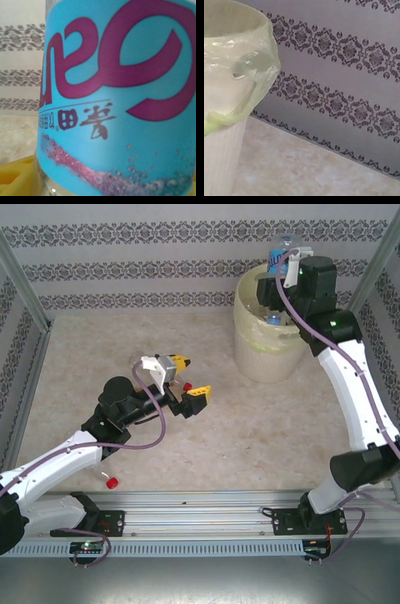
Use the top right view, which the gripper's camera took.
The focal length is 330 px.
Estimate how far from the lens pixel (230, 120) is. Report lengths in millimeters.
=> It's about 391 millimetres away.
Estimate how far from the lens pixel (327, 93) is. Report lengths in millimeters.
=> It's about 774 millimetres away.
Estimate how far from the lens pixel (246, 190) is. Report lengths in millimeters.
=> It's about 568 millimetres away.
